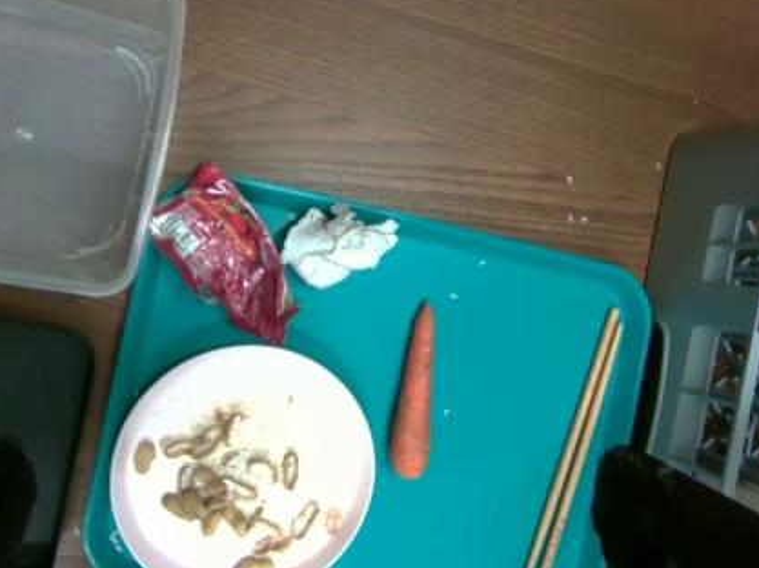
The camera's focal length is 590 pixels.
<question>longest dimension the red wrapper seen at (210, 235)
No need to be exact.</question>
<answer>About 5 in.</answer>
